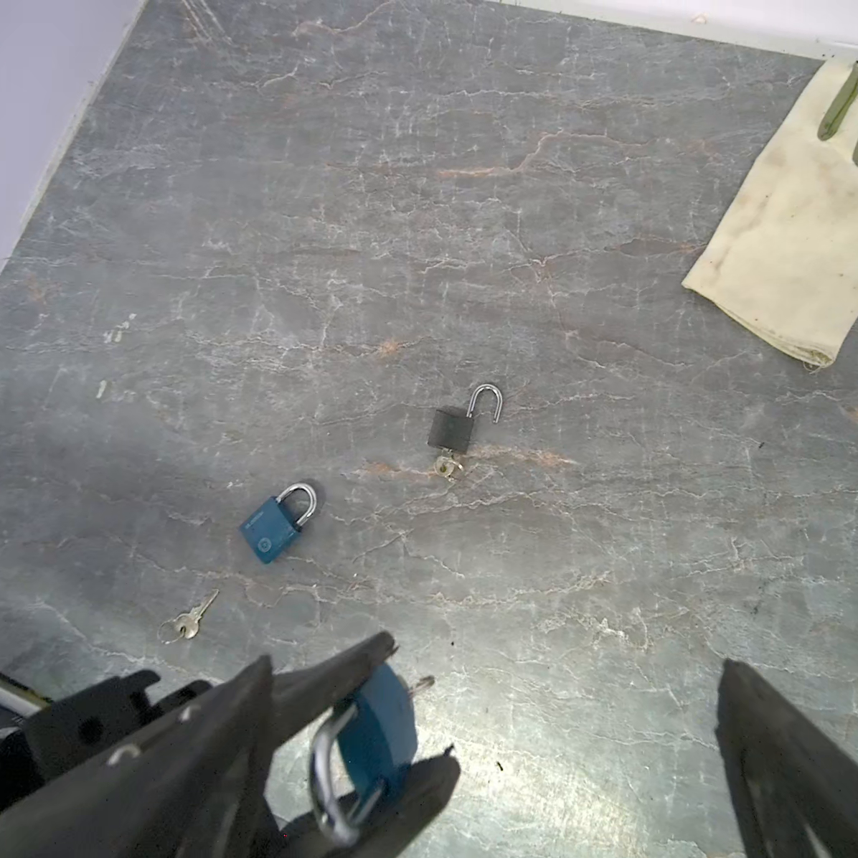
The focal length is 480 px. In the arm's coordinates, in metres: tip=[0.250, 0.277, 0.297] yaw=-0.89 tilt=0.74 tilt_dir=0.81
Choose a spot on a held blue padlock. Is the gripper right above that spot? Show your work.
Held blue padlock: pixel (374, 737)
Spot straight below the gripper: (534, 588)
Gap right in the image: about -0.030 m
Gap up in the image: about -0.015 m
Image right, in the arm's axes = (cos(yaw), sin(yaw)) = (cos(-0.89), sin(-0.89)) = (0.629, -0.777)
Image up, in the arm's axes = (-sin(yaw), cos(yaw)) = (0.777, 0.629)
Move = gap right * image right + gap up * image up = -0.030 * (0.629, -0.777) + (-0.015) * (0.777, 0.629) = (-0.031, 0.014) m
Goal = tip + move = (0.250, 0.277) + (-0.031, 0.014) = (0.219, 0.291) m
Length of the move = sqrt((-0.031)^2 + 0.014^2) = 0.034 m
Lined up (within 0.02 m)? 0.034 >= 0.02, so no
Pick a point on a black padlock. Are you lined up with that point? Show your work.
Black padlock: pixel (453, 425)
Spot straight below the gripper: (534, 588)
Gap right in the image: about -0.061 m
Gap up in the image: about 0.118 m
Image right, in the arm's axes = (cos(yaw), sin(yaw)) = (cos(-0.89), sin(-0.89)) = (0.629, -0.777)
Image up, in the arm's axes = (-sin(yaw), cos(yaw)) = (0.777, 0.629)
Move = gap right * image right + gap up * image up = -0.061 * (0.629, -0.777) + 0.118 * (0.777, 0.629) = (0.053, 0.122) m
Goal = tip + move = (0.250, 0.277) + (0.053, 0.122) = (0.303, 0.399) m
Length of the move = sqrt(0.053^2 + 0.122^2) = 0.133 m
Lined up (within 0.02 m)? 0.133 >= 0.02, so no
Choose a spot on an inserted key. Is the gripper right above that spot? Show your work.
Inserted key: pixel (446, 468)
Spot straight below the gripper: (534, 588)
Gap right in the image: about -0.069 m
Gap up in the image: about 0.088 m
Image right, in the arm's axes = (cos(yaw), sin(yaw)) = (cos(-0.89), sin(-0.89)) = (0.629, -0.777)
Image up, in the arm's axes = (-sin(yaw), cos(yaw)) = (0.777, 0.629)
Move = gap right * image right + gap up * image up = -0.069 * (0.629, -0.777) + 0.088 * (0.777, 0.629) = (0.025, 0.109) m
Goal = tip + move = (0.250, 0.277) + (0.025, 0.109) = (0.275, 0.386) m
Length of the move = sqrt(0.025^2 + 0.109^2) = 0.112 m
Lined up (within 0.02 m)? 0.112 >= 0.02, so no
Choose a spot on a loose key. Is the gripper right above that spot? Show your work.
Loose key: pixel (188, 622)
Spot straight below the gripper: (534, 588)
Gap right in the image: about -0.282 m
Gap up in the image: about -0.024 m
Image right, in the arm's axes = (cos(yaw), sin(yaw)) = (cos(-0.89), sin(-0.89)) = (0.629, -0.777)
Image up, in the arm's axes = (-sin(yaw), cos(yaw)) = (0.777, 0.629)
Move = gap right * image right + gap up * image up = -0.282 * (0.629, -0.777) + (-0.024) * (0.777, 0.629) = (-0.196, 0.204) m
Goal = tip + move = (0.250, 0.277) + (-0.196, 0.204) = (0.054, 0.481) m
Length of the move = sqrt((-0.196)^2 + 0.204^2) = 0.283 m
Lined up (within 0.02 m)? 0.283 >= 0.02, so no
